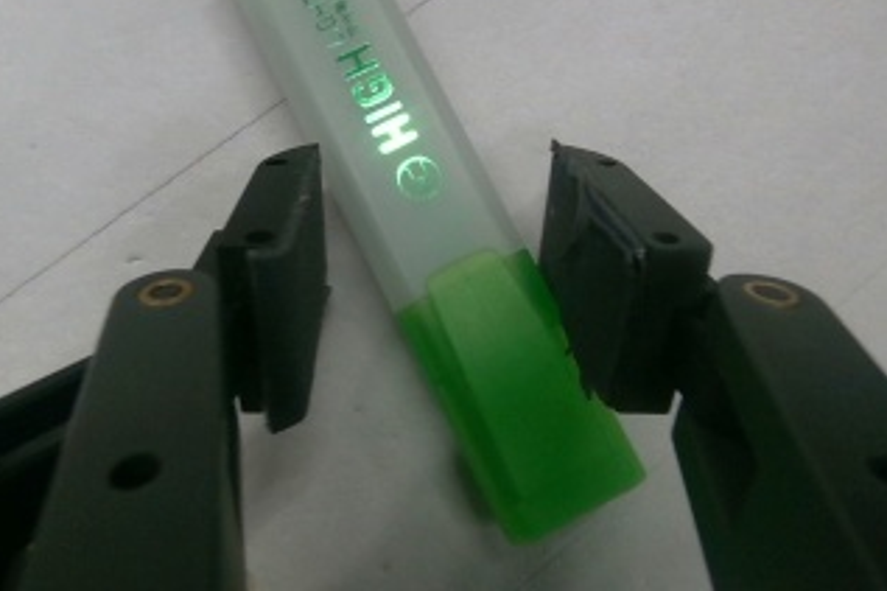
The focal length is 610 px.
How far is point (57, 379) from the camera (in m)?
0.06
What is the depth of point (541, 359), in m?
0.09
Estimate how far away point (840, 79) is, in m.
0.11
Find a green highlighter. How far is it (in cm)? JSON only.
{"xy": [544, 443], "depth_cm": 8.7}
